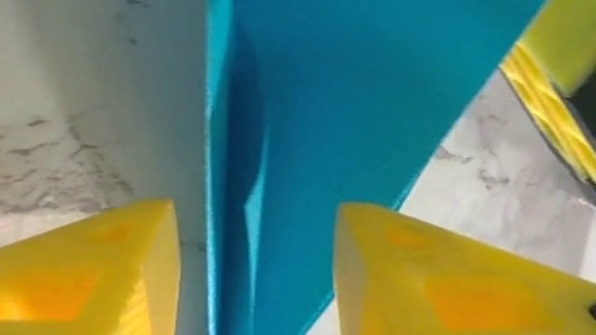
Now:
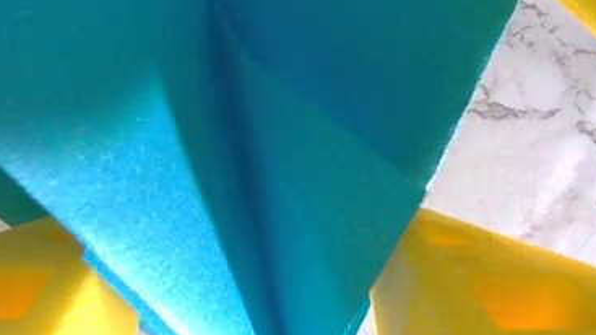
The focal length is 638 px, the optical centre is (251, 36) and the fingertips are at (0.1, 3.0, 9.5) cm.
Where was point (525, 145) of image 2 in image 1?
[449, 181]
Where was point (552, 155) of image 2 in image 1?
[462, 192]
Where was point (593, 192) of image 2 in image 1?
[478, 225]
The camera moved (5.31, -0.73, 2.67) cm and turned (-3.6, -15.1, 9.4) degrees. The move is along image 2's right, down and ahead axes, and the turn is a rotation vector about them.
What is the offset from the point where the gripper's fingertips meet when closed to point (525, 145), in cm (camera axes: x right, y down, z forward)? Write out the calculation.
Same point in image 1: (449, 181)
Lens distortion: small
Without the rotation = (449, 181) rotated by (3.6, 15.1, -9.4) degrees = (672, 103)
Shift in x = 672 - 525 = 147 px
Pixels from centre = 672 - 251 = 421 px
Depth = (focal length * move right - pixels from centre * move ahead) / shift = (638 * 5.31 - 421 * 2.67) / 147 = (3387.78 - 1124.07) / 147 = 2263.71 / 147 = 15.4 cm
Right of the camera = (x - centre x) * depth / focal length = (525 - 251) * 15.4 / 638 = 6.6 cm
Down from the camera = (y - centre y) * depth / focal length = (145 - 36) * 15.4 / 638 = 2.6 cm
Offset = (right, down, depth) - fingertips = (6.6, 2.6, 15.4) - (0.1, 3.0, 9.5) = (6.5, -0.4, 5.9) cm
Would the fingertips close on that exact spot? no
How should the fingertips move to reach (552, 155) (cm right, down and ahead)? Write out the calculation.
Same point in image 1: (462, 192)
Lens distortion: small
Without the rotation = (462, 192) rotated by (3.6, 15.1, -9.4) degrees = (691, 113)
Shift in x = 691 - 552 = 139 px
Pixels from centre = 691 - 251 = 440 px
Depth = (focal length * move right - pixels from centre * move ahead) / shift = (638 * 5.31 - 440 * 2.67) / 139 = (3387.78 - 1174.8) / 139 = 2212.98 / 139 = 15.9 cm
Right of the camera = (x - centre x) * depth / focal length = (552 - 251) * 15.9 / 638 = 7.5 cm
Down from the camera = (y - centre y) * depth / focal length = (155 - 36) * 15.9 / 638 = 3.0 cm
Offset = (right, down, depth) - fingertips = (7.5, 3.0, 15.9) - (0.1, 3.0, 9.5) = (7.4, 0.0, 6.4) cm
Would the fingertips close on that exact spot? no
